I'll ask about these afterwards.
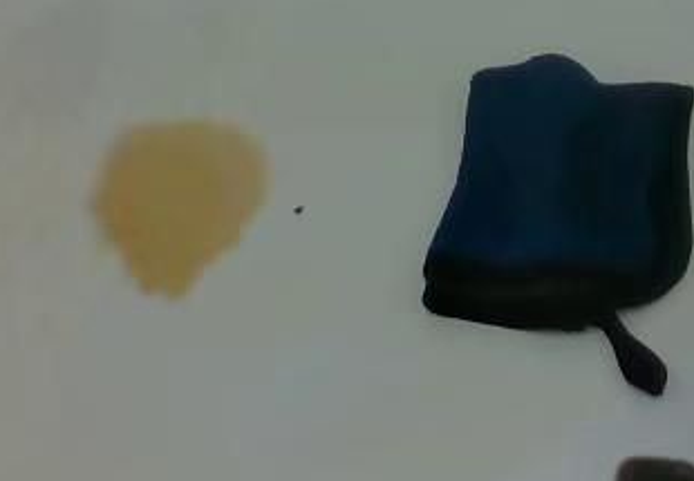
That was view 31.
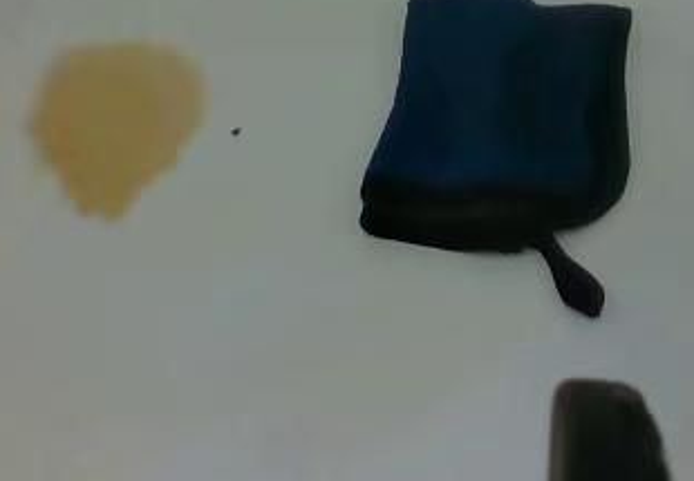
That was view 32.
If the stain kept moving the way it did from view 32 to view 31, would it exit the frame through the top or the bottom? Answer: the bottom
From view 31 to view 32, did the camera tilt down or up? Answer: down
